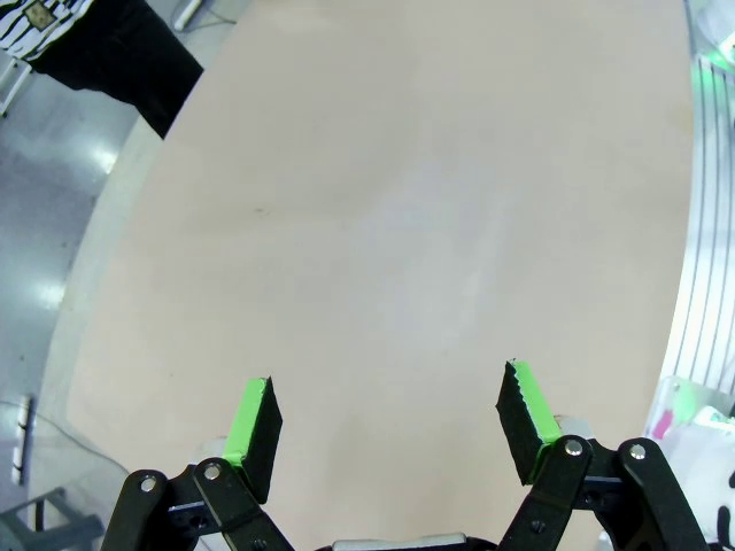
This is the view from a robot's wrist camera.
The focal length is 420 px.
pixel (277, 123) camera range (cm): 43.9
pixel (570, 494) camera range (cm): 7.8
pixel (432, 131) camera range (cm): 40.8
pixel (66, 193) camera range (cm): 161.9
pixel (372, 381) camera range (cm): 37.0
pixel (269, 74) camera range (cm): 45.6
